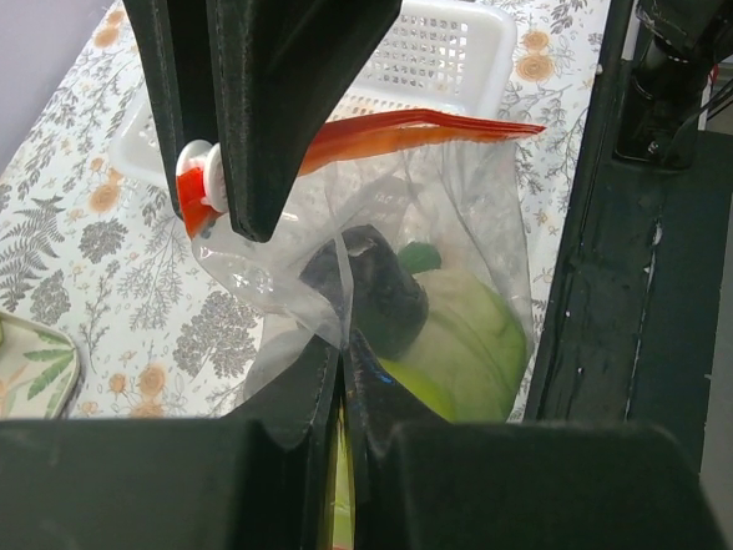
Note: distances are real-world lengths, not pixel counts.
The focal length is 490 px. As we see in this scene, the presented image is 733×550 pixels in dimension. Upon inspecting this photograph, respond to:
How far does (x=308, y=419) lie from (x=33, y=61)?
2.621 ft

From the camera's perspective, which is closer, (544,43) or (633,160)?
(633,160)

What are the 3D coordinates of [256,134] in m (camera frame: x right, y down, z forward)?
(-0.022, -0.028, 0.097)

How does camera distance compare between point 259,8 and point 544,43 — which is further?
point 544,43

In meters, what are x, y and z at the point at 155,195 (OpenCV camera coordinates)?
(-0.253, -0.096, 0.574)

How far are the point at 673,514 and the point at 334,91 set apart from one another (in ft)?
0.358

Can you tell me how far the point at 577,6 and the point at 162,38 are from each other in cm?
62.4

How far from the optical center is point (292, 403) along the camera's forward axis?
0.277 feet

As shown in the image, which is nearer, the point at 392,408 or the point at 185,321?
the point at 392,408

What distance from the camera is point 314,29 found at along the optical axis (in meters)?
0.104

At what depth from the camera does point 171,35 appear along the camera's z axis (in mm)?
98

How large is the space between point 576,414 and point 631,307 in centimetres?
10.9

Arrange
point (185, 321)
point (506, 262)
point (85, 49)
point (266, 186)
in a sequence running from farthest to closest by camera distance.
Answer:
1. point (85, 49)
2. point (185, 321)
3. point (506, 262)
4. point (266, 186)

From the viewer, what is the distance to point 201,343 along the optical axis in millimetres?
489

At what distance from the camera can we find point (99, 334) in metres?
0.512

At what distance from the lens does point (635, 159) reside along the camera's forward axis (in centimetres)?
49.1

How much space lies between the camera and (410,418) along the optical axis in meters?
0.079

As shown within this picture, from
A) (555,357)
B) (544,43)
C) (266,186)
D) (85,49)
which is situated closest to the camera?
(266,186)

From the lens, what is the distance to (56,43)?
680 mm

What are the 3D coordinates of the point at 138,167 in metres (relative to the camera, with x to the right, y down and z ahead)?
(-0.219, -0.103, 0.460)

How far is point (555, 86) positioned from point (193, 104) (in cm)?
52.7

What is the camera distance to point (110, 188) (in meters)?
0.589

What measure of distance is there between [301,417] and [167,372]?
1.484ft
